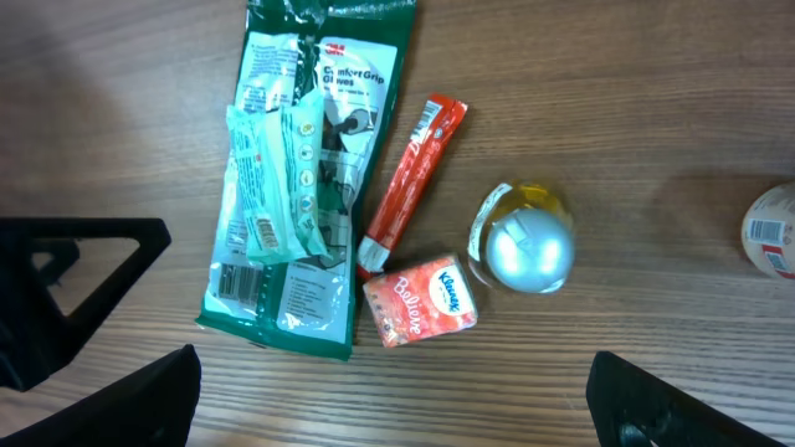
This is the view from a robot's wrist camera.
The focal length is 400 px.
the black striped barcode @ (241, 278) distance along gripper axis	21.8cm
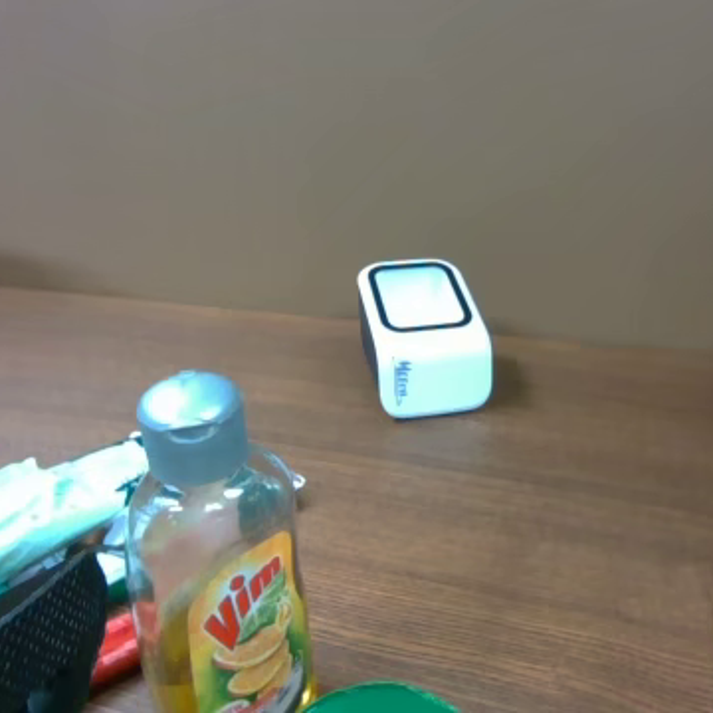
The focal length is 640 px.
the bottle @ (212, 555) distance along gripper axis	8.3cm
